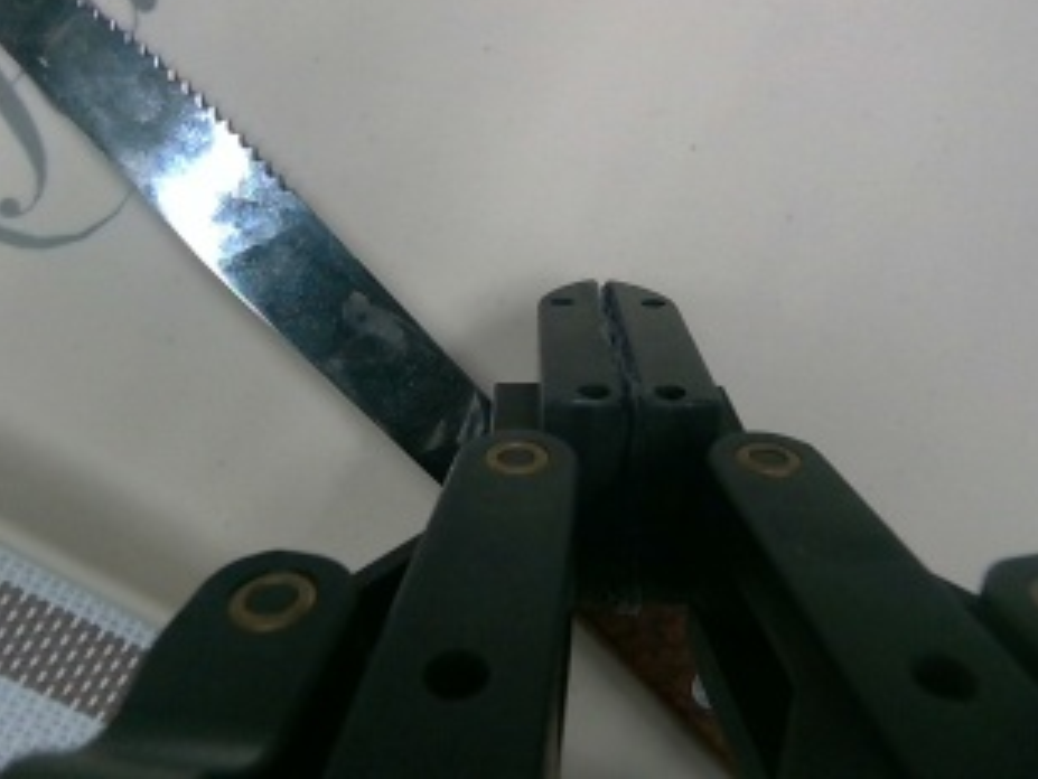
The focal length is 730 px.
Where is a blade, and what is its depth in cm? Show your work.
Location: (246, 226)
Edges: (182, 233), (259, 159)
Size in pixels = sqrt((259 - 182)**2 + (233 - 159)**2) = 107 px
Physical size ~ 1.5 cm
Depth = focal length * physical size / size in pixels = 730 * 1.5 / 107 = 10.2 cm
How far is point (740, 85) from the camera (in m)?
0.116
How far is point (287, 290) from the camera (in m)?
0.105
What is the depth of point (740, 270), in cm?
11.6
